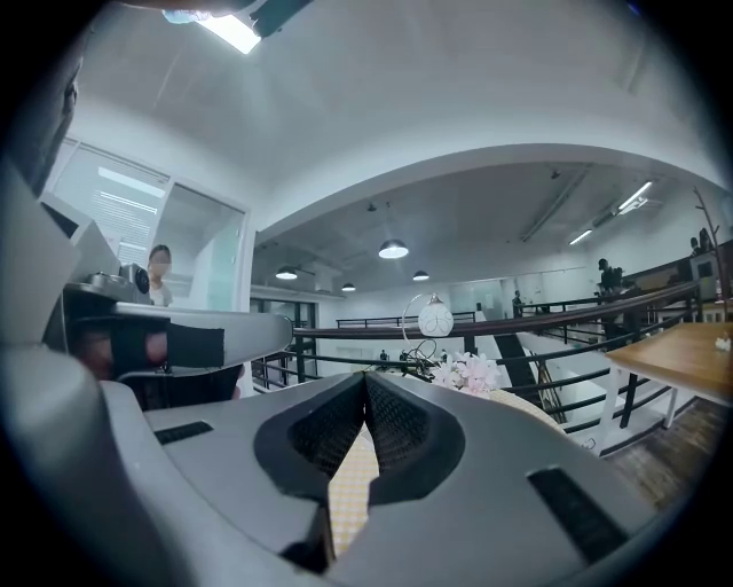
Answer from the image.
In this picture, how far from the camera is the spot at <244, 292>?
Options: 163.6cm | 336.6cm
163.6cm
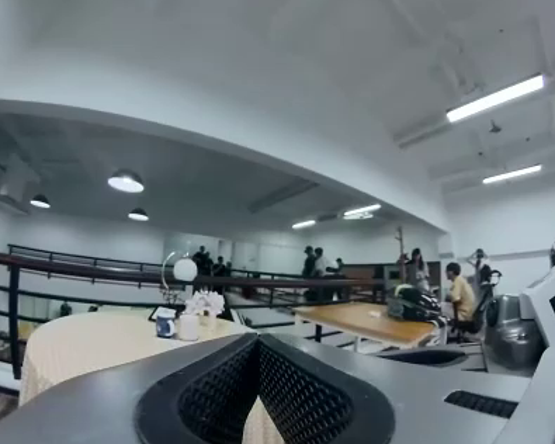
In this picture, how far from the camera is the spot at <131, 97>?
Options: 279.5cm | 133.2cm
133.2cm
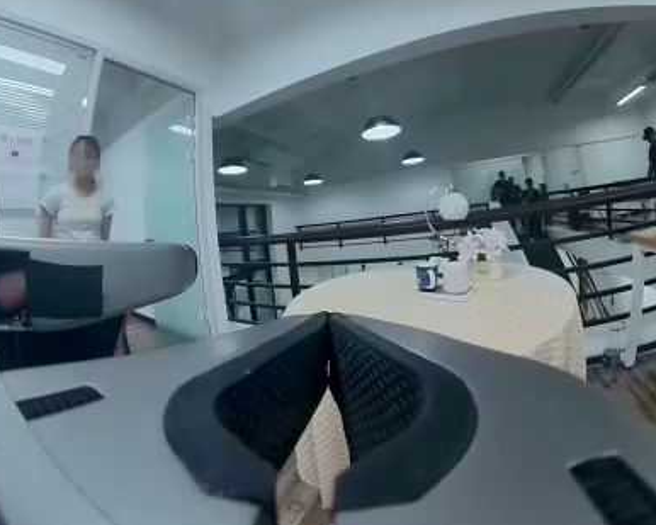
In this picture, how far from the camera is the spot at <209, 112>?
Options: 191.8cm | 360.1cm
191.8cm
